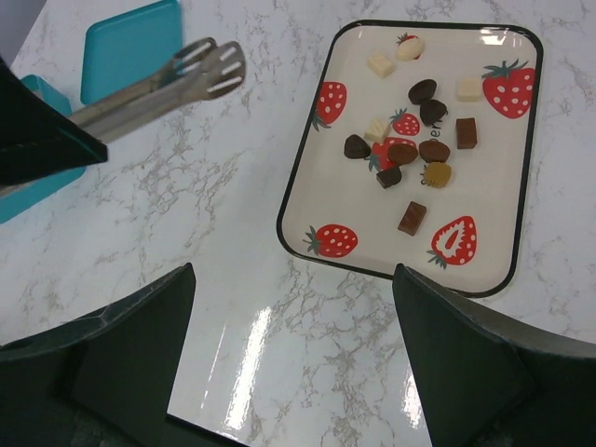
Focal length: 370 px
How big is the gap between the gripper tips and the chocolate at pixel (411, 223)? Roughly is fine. ~292 millimeters.
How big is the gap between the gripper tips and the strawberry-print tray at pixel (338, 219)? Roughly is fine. ~301 millimeters.
